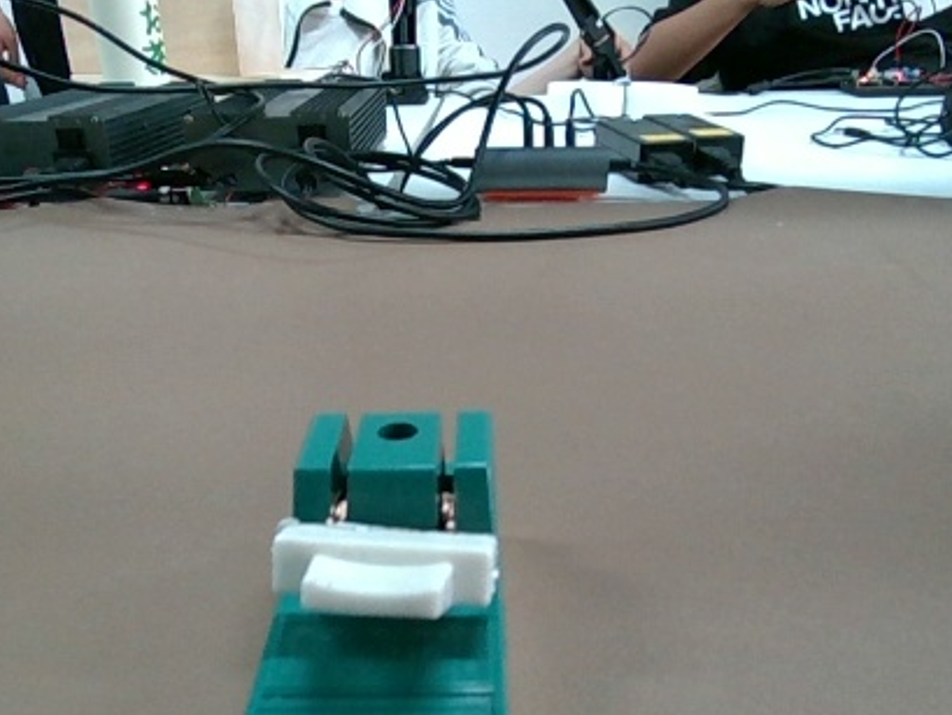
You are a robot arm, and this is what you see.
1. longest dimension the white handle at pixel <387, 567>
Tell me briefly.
Approximately 1.5 in.
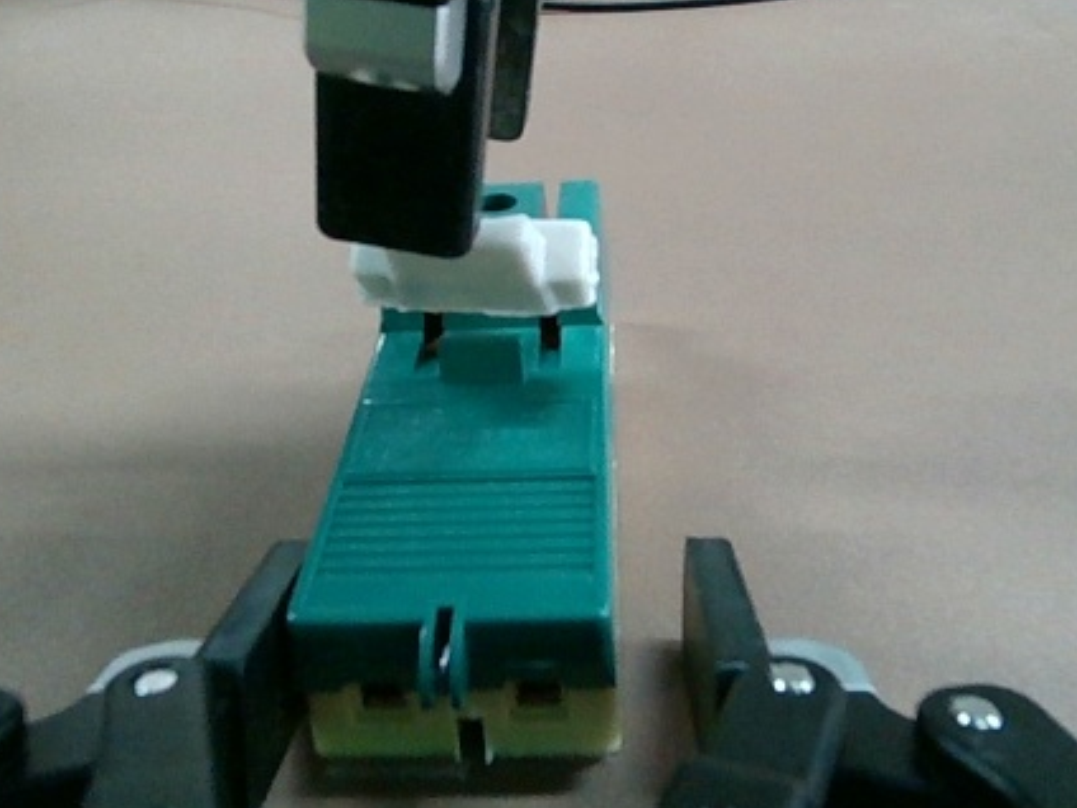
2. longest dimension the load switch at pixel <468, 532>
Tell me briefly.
Approximately 2.7 in.
